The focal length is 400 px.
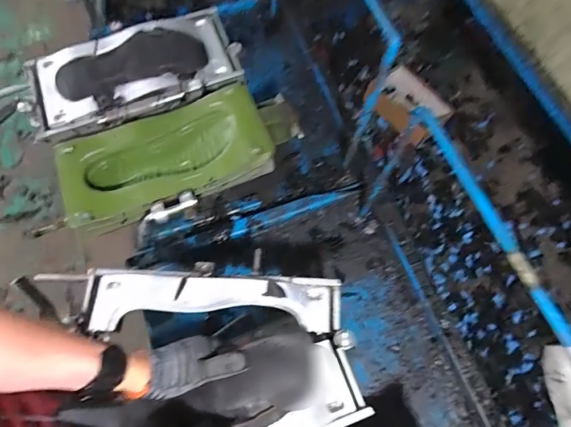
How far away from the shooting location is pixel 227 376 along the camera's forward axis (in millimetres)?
529

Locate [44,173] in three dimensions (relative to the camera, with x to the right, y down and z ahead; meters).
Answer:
(-0.994, -0.165, 1.633)

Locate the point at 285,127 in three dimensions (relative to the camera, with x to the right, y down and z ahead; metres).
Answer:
(-0.001, -0.163, 0.749)

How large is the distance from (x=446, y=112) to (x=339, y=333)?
141.7 cm

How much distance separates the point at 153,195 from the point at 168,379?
1.080 feet

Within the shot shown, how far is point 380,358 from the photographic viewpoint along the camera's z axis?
72.3cm

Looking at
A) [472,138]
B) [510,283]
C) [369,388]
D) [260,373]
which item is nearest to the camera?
[260,373]

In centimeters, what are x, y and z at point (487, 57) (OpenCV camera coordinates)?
(99.4, -76.7, 194.5)

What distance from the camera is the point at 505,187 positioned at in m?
1.724

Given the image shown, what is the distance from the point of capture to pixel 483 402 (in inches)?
27.26

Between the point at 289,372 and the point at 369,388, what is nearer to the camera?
the point at 289,372

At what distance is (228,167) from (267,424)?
0.410m

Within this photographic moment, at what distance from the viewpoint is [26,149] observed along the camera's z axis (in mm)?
1651

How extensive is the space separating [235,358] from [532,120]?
1.759m

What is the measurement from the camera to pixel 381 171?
1.659 meters

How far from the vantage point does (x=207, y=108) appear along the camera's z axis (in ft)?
2.459

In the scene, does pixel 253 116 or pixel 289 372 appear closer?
pixel 289 372

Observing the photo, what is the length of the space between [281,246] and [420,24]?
1764 millimetres

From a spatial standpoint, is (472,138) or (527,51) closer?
(527,51)

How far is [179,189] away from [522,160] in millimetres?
1621

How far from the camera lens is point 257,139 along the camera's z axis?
2.350 ft

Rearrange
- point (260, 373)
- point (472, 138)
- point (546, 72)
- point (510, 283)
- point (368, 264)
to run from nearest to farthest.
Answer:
point (260, 373) → point (368, 264) → point (546, 72) → point (510, 283) → point (472, 138)

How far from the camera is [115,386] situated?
1.563 feet
